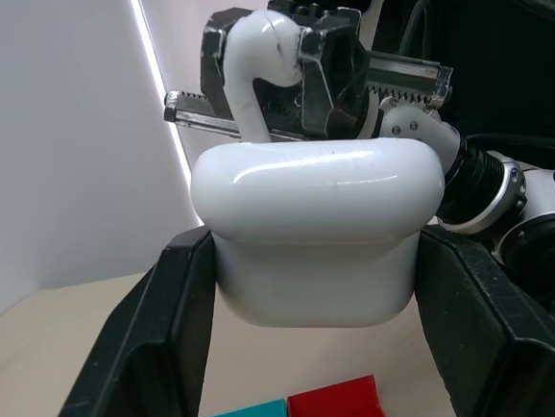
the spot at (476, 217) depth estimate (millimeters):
266
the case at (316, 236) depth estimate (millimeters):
78
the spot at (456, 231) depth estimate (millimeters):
278
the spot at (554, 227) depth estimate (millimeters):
249
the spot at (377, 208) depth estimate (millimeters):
74
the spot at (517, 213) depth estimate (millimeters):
264
